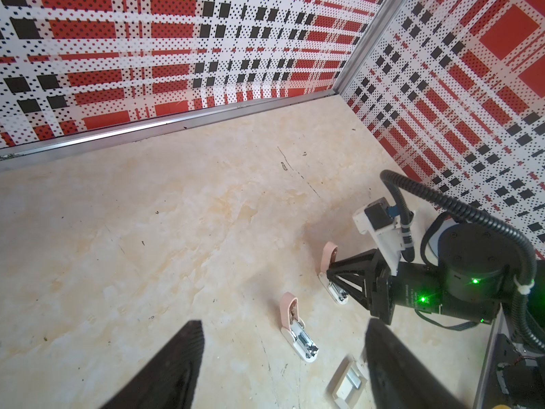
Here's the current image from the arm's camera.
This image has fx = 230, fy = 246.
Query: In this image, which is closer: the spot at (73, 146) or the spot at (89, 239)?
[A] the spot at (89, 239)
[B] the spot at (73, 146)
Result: A
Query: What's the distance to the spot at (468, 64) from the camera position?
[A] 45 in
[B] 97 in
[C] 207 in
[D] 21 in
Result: D
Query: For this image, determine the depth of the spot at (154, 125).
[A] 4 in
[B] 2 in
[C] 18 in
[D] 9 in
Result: C
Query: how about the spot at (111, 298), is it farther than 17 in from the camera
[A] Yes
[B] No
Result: B
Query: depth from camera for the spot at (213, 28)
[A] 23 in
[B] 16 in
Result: B
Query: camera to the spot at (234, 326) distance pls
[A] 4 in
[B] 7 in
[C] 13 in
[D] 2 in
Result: C
